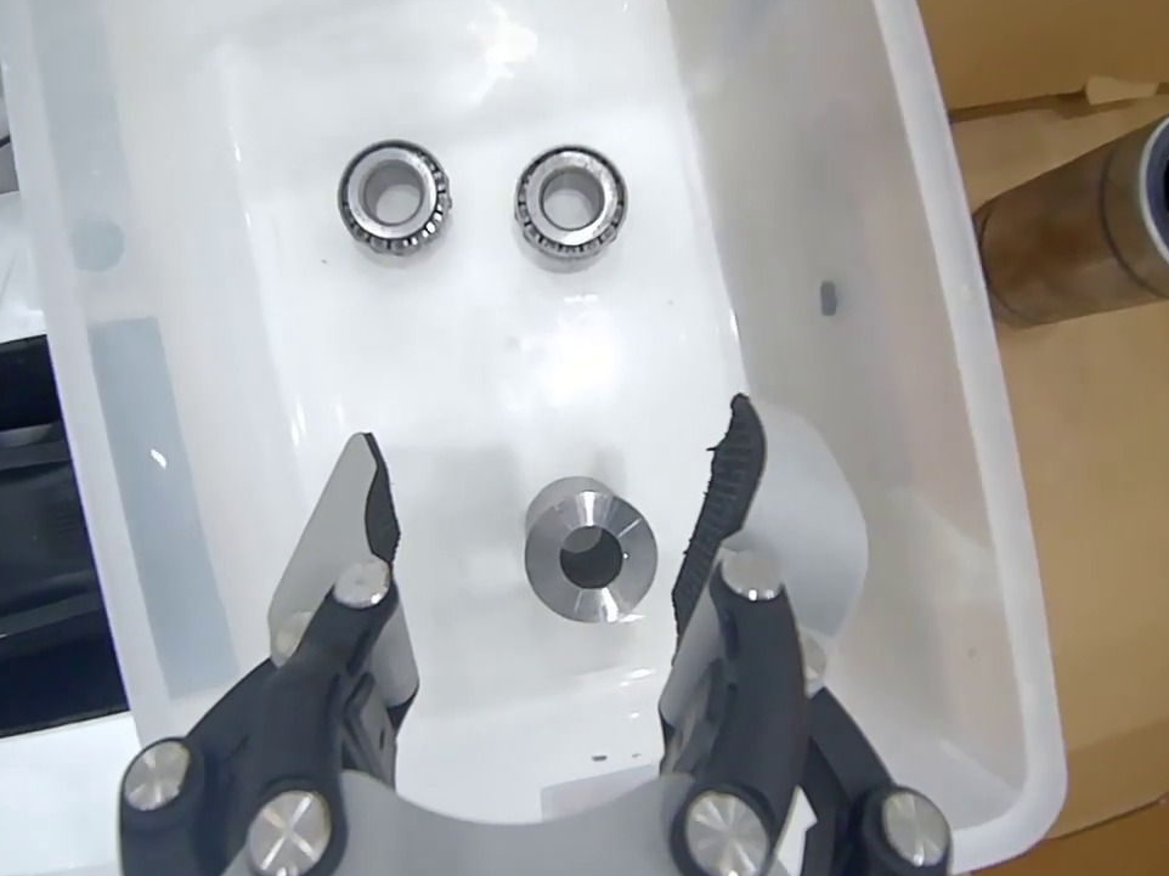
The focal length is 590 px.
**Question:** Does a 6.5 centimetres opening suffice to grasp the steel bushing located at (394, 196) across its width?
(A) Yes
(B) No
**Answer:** A

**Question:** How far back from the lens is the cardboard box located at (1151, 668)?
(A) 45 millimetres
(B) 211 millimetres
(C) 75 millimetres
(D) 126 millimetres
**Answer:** B

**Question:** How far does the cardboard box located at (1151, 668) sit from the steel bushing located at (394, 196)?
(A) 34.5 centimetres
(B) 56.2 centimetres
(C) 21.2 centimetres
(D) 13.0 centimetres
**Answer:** A

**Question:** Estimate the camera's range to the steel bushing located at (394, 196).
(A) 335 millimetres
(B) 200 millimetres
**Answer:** B

